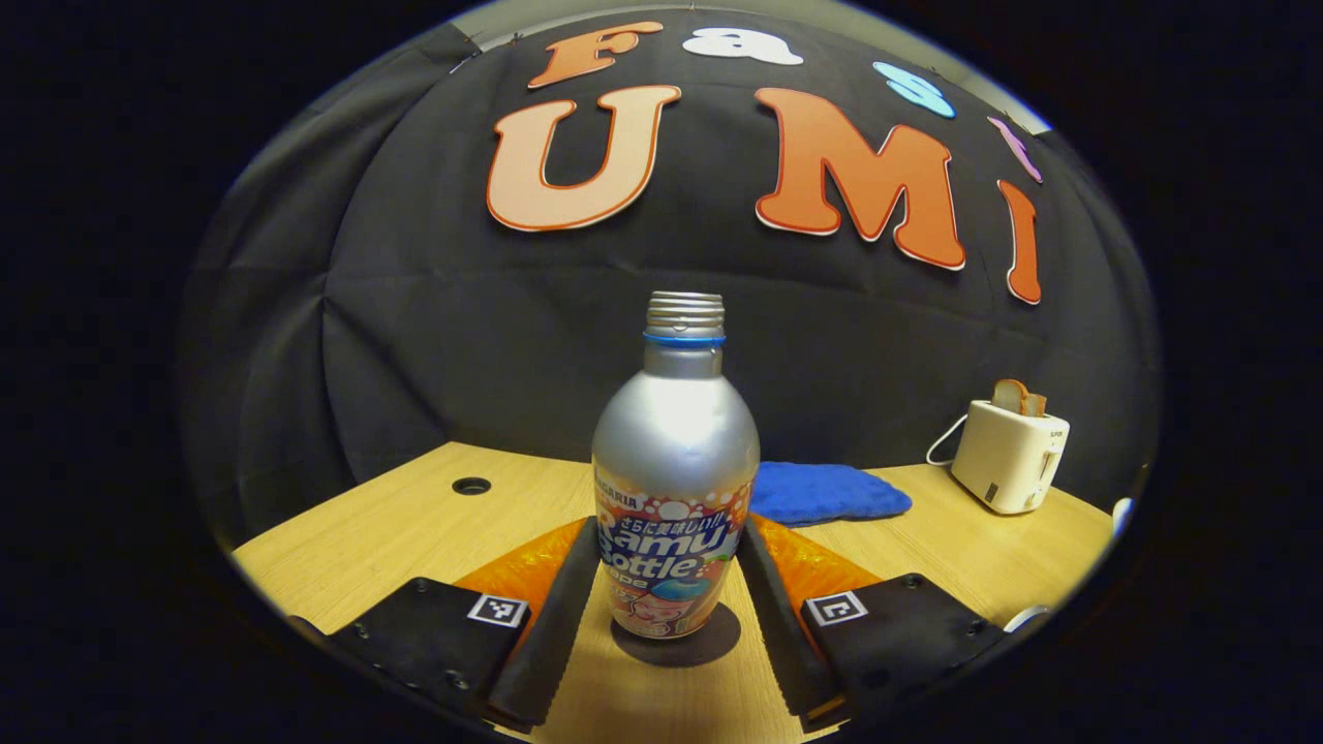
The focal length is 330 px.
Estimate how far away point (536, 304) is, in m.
0.379
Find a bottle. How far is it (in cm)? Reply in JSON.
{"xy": [677, 435], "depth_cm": 8.9}
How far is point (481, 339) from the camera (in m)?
0.390
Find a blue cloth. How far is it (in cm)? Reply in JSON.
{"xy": [806, 494], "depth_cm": 33.1}
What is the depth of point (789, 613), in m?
0.063
